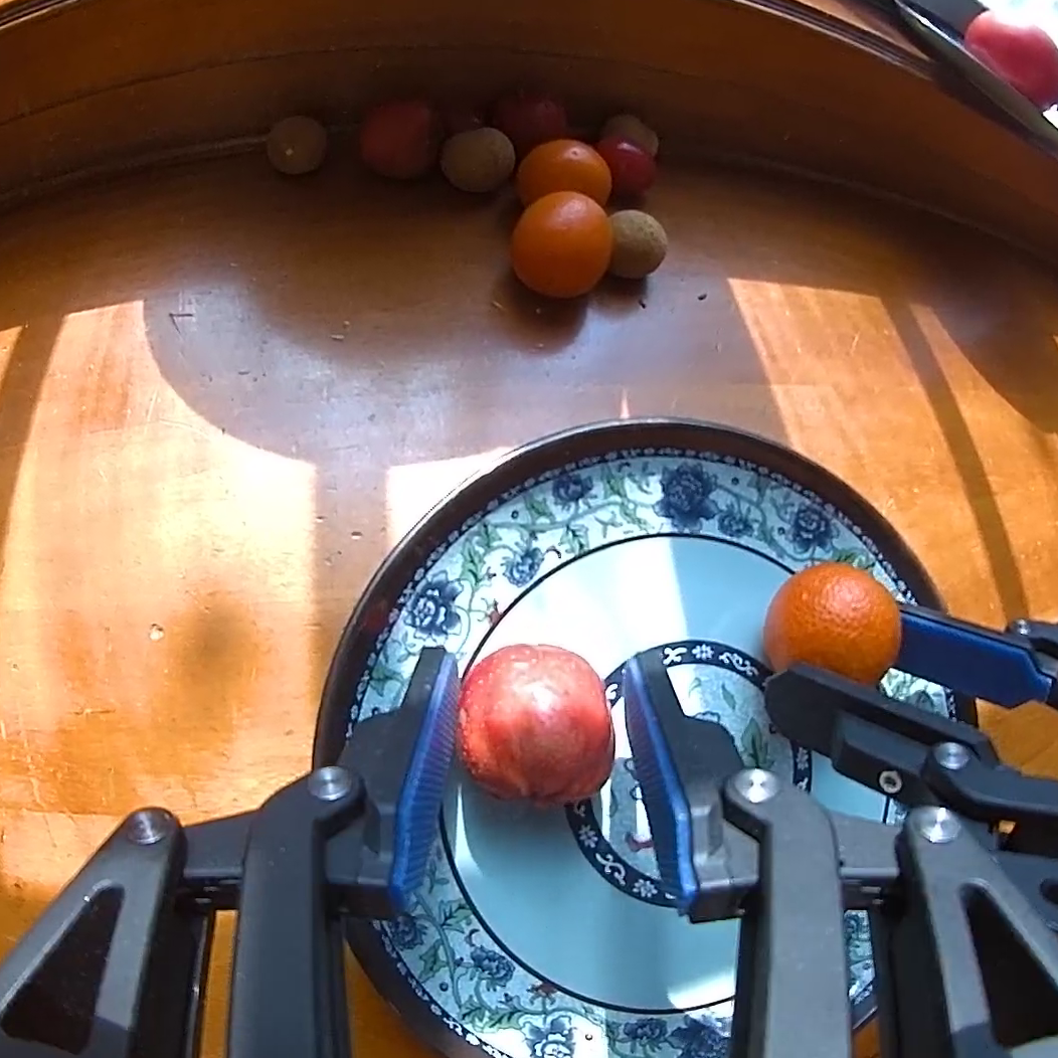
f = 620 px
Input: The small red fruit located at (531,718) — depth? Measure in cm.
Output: 9.9 cm
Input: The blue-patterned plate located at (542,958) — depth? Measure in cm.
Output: 11.2 cm
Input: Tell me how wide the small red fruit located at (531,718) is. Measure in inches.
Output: 1.1 in
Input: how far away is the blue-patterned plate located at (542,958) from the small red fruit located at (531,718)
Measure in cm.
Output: 6.8 cm
